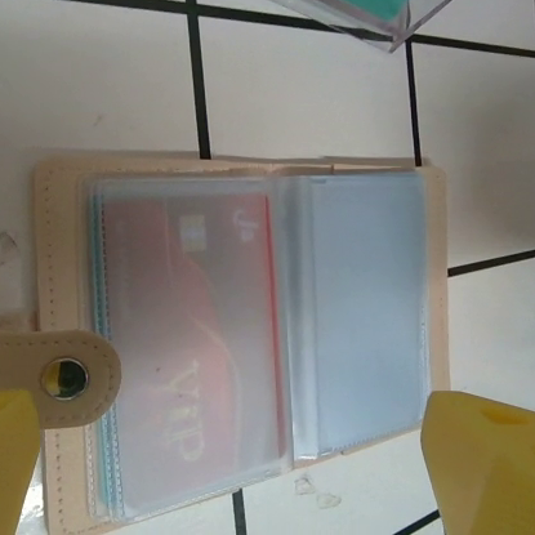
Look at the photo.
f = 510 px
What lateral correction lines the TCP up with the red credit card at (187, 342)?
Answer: Left by 1.2cm
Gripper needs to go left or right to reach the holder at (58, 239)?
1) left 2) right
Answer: 1
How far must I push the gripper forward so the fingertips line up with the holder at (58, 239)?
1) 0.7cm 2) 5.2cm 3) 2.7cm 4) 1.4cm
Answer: 2
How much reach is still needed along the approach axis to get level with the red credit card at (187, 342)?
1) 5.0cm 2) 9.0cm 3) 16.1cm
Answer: 1
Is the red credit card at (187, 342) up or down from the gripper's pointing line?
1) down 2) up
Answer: 1
